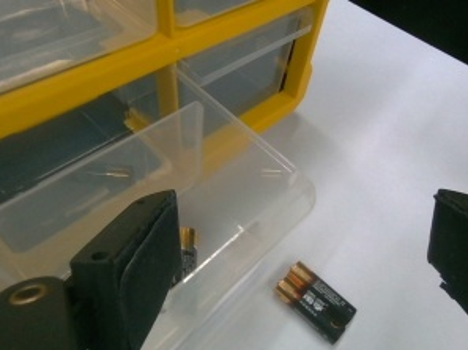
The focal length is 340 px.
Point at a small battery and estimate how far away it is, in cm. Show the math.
Pixel: (304, 292)
Endpoints: (285, 276), (344, 326)
Span in pixels = sqrt((344 - 285)^2 + (326 - 276)^2) = 77 px
Physical span: about 4.7 cm
Distance from the camera = focal length * physical span / span in pixels = 340 * 4.7 / 77 = 20.8 cm
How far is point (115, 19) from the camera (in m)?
0.146
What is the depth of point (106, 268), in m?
0.062
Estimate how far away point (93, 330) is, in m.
0.065
